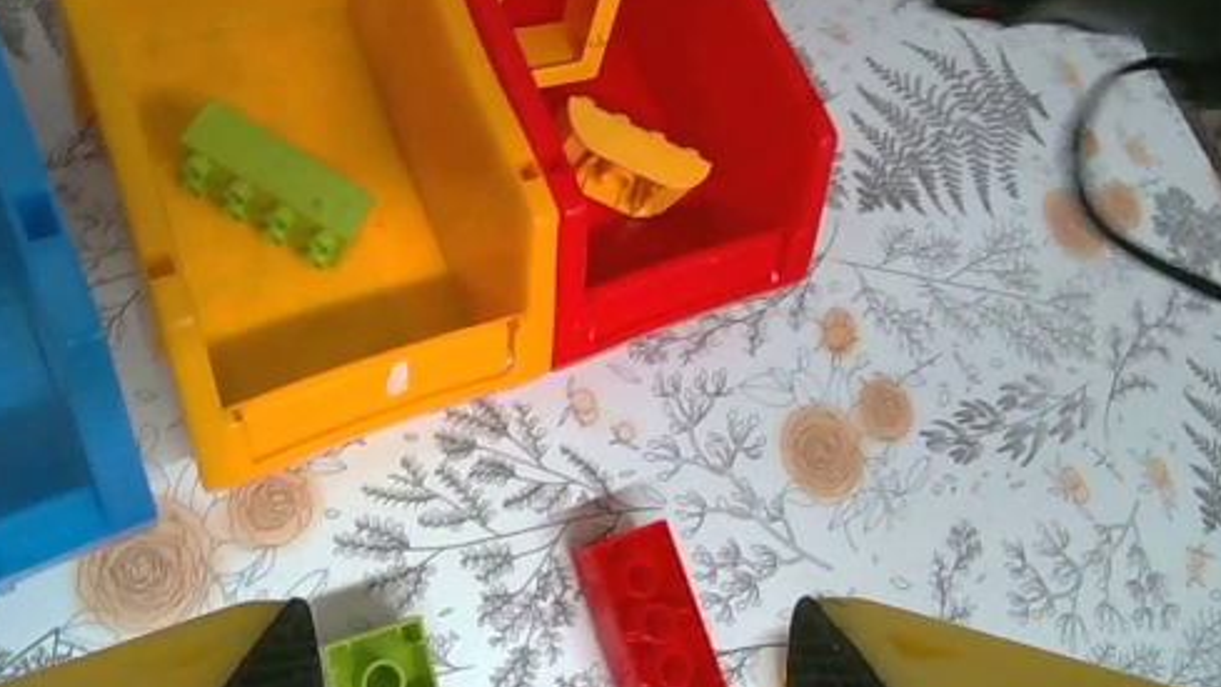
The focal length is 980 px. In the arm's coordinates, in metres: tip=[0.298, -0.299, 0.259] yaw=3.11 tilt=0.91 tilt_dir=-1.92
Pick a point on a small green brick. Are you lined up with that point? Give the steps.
Small green brick: at (383, 683)
Where the gripper would land if lowered straight down: (264, 680)
Gap right in the picture ~ 0.033 m
Gap up in the picture ~ -0.001 m
Picture right, in the arm's axes = (cos(yaw), sin(yaw)) = (cos(3.11), sin(3.11)) = (-1.000, 0.032)
Picture up, in the arm's axes = (-sin(yaw), cos(yaw)) = (-0.032, -1.000)
Move = gap right * picture right + gap up * picture up = 0.033 * (-1.000, 0.032) + (-0.001) * (-0.032, -1.000) = (-0.033, 0.002) m
Target = tip + move = (0.298, -0.299) + (-0.033, 0.002) = (0.265, -0.297) m
Distance to move = sqrt((-0.033)**2 + 0.002**2) = 0.033 m
Lined up (within 0.02 m)? 0.033 >= 0.02, so no
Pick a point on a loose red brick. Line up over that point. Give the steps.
Loose red brick: at (645, 625)
Where the gripper would land if lowered straight down: (264, 680)
Gap right in the picture ~ 0.122 m
Gap up in the picture ~ 0.017 m
Picture right, in the arm's axes = (cos(yaw), sin(yaw)) = (cos(3.11), sin(3.11)) = (-1.000, 0.032)
Picture up, in the arm's axes = (-sin(yaw), cos(yaw)) = (-0.032, -1.000)
Move = gap right * picture right + gap up * picture up = 0.122 * (-1.000, 0.032) + 0.017 * (-0.032, -1.000) = (-0.123, -0.013) m
Target = tip + move = (0.298, -0.299) + (-0.123, -0.013) = (0.175, -0.312) m
Distance to move = sqrt((-0.123)**2 + (-0.013)**2) = 0.124 m
Lined up before moving (within 0.02 m)? 0.124 >= 0.02, so no
